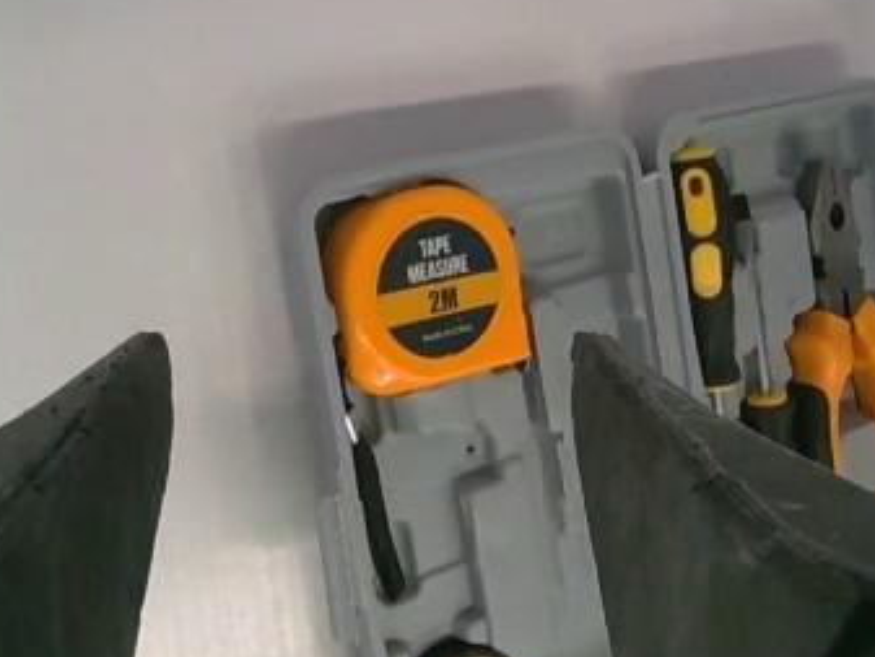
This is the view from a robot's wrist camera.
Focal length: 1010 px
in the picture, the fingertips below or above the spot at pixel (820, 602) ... above
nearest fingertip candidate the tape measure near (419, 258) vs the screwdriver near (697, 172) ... tape measure
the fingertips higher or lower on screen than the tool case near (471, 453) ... higher
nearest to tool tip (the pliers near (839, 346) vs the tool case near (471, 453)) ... tool case
